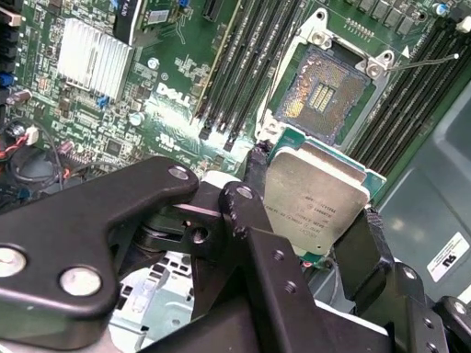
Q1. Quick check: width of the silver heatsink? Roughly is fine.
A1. Roughly 5 centimetres

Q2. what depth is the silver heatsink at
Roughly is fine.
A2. Roughly 26 centimetres

